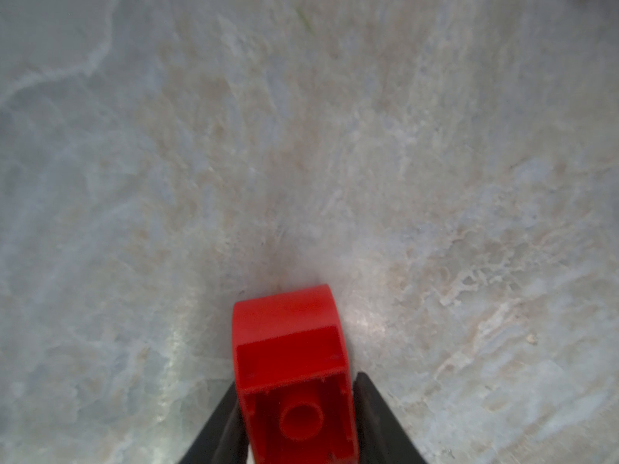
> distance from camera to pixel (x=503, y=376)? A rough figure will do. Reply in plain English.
The camera is separated from pixel (x=503, y=376) by 11 centimeters.
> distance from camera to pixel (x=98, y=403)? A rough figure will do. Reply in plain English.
The camera is separated from pixel (x=98, y=403) by 9 centimeters.
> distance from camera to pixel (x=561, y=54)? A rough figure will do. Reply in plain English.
The camera is separated from pixel (x=561, y=54) by 9 centimeters.
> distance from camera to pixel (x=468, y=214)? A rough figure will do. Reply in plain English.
The camera is separated from pixel (x=468, y=214) by 10 centimeters.
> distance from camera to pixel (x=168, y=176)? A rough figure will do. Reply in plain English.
The camera is separated from pixel (x=168, y=176) by 8 centimeters.
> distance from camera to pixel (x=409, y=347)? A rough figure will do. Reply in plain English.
The camera is separated from pixel (x=409, y=347) by 10 centimeters.
